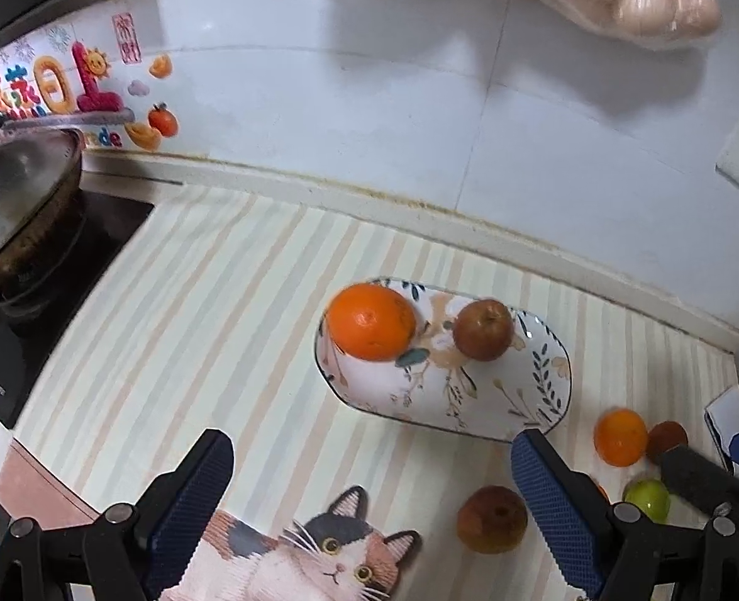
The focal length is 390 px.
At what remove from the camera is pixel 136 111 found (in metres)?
0.46

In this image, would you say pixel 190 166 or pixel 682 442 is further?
pixel 190 166

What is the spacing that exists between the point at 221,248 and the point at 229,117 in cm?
17.4

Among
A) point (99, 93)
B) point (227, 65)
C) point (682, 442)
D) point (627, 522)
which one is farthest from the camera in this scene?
point (99, 93)

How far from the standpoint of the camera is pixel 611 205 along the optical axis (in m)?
0.36

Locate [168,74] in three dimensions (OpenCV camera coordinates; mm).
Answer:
(-260, -300, 391)

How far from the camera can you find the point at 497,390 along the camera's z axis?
37.1cm

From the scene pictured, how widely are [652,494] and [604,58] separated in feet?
1.37

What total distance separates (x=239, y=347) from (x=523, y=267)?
361mm

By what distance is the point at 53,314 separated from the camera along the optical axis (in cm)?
39.5

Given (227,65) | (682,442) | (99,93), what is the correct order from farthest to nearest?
(99,93)
(227,65)
(682,442)

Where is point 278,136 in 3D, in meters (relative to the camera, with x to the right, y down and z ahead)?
(-0.113, -0.207, 0.445)

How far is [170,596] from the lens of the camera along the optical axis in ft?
0.78

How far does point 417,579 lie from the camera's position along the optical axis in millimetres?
271

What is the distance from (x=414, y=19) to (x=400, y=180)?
0.662 ft

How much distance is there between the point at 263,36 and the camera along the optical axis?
330mm

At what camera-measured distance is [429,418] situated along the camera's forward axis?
0.34 meters

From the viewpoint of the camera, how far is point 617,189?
34.4cm

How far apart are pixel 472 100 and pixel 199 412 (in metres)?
0.41

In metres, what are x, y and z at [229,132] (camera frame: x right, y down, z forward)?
(-0.185, -0.227, 0.457)

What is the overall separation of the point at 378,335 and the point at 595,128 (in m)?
0.30

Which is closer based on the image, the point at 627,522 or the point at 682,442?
the point at 627,522
